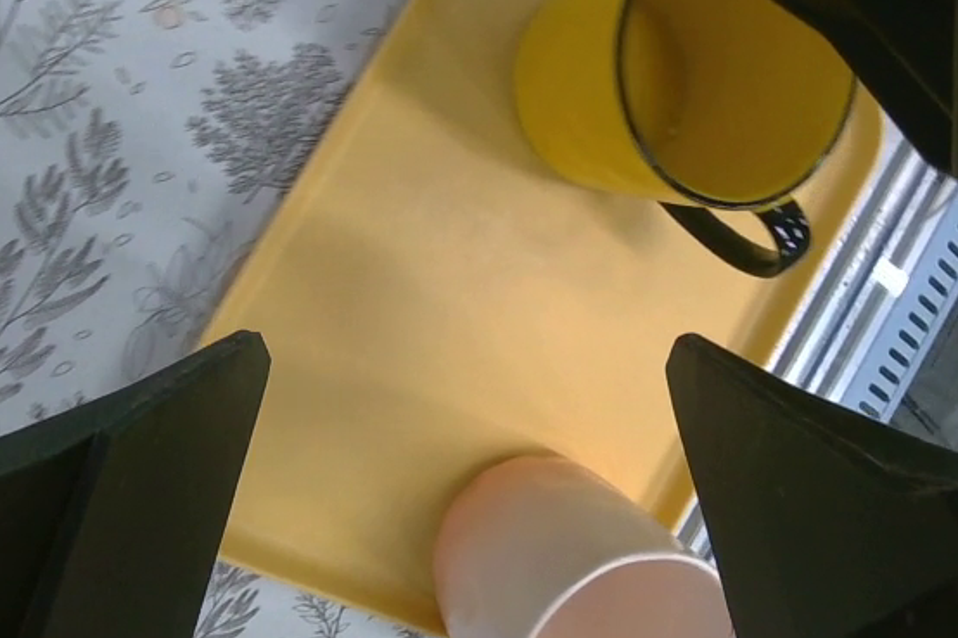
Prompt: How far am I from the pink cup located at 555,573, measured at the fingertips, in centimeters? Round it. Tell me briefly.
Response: Approximately 10 cm.

